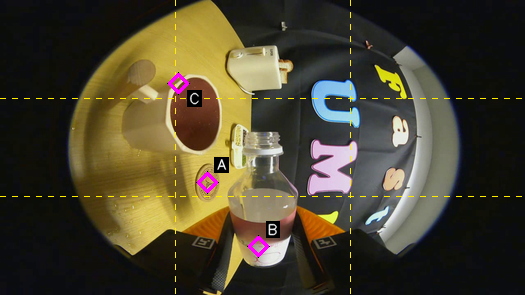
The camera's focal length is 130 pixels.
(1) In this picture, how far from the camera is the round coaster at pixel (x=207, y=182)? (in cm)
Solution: Along the camera's viewing axis, the round coaster at pixel (x=207, y=182) is 23.6 cm out.
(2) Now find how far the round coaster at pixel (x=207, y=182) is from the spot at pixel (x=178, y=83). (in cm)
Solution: A string stretched from the spot at pixel (x=178, y=83) to the round coaster at pixel (x=207, y=182) would measure 21.4 cm.
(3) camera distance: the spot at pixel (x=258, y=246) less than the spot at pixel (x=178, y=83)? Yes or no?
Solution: no
